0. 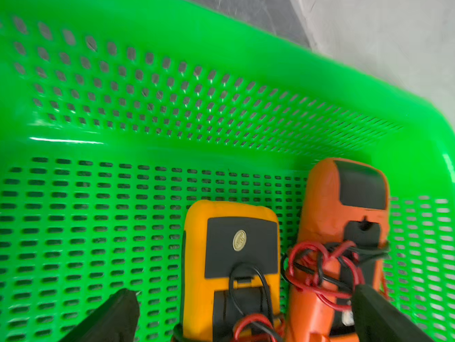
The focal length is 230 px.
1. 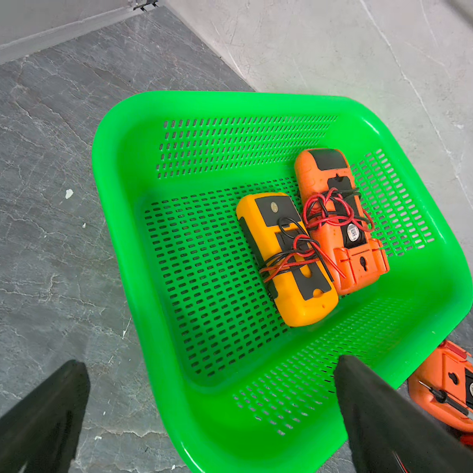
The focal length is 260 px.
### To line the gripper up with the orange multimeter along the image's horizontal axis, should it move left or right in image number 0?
right

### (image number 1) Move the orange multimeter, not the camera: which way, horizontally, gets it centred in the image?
left

